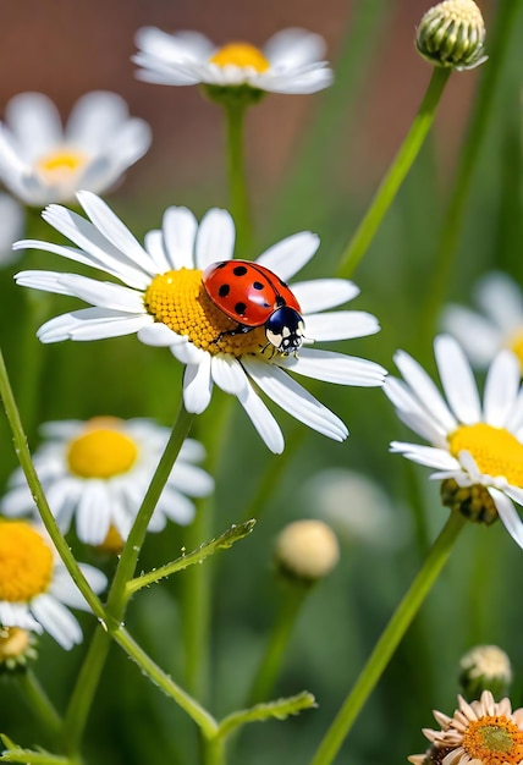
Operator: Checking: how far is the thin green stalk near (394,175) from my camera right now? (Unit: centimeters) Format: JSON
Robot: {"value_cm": 15.4}
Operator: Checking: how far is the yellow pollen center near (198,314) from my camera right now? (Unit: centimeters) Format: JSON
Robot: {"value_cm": 13.6}
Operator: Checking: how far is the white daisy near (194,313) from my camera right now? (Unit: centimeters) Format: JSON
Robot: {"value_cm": 13.6}
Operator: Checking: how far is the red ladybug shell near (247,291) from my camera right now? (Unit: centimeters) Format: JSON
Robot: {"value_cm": 13.7}
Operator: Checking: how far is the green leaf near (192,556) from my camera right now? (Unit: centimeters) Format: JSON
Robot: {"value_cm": 12.7}
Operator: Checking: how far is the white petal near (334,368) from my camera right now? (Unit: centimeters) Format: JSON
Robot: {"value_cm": 13.7}
